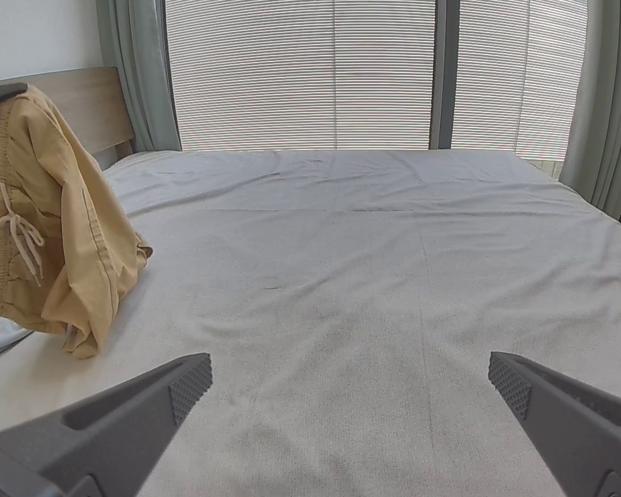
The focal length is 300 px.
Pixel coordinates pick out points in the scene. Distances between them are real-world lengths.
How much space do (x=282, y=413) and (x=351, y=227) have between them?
0.451 meters

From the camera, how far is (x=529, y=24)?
3.021 ft

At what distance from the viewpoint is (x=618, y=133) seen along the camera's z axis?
3.047 ft

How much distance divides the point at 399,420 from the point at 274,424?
0.140 m

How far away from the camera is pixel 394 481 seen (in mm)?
253

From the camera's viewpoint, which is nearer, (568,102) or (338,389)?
(338,389)

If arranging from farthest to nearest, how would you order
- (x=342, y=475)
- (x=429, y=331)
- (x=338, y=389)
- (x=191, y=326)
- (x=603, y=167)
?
(x=603, y=167), (x=191, y=326), (x=429, y=331), (x=338, y=389), (x=342, y=475)

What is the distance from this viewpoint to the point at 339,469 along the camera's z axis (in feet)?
0.896

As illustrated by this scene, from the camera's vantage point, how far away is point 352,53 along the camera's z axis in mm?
1238

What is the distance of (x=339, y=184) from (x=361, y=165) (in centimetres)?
20.6

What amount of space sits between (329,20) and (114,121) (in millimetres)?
1178

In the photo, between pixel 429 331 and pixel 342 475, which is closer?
pixel 342 475

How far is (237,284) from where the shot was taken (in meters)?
0.548

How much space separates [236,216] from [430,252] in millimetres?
488

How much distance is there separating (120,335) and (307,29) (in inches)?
56.13

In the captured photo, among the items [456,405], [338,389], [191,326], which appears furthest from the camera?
[191,326]

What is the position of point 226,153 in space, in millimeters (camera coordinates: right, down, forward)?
(-406, -441, 1363)

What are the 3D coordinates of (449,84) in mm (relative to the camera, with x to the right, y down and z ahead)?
(619, -729, 1129)

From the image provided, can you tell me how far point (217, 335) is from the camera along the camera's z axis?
0.450 metres

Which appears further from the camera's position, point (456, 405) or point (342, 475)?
point (456, 405)

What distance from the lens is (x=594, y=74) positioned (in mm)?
851

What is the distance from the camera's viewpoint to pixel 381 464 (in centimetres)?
27.0

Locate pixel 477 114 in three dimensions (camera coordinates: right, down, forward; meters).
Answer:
(0.794, -0.630, 1.202)
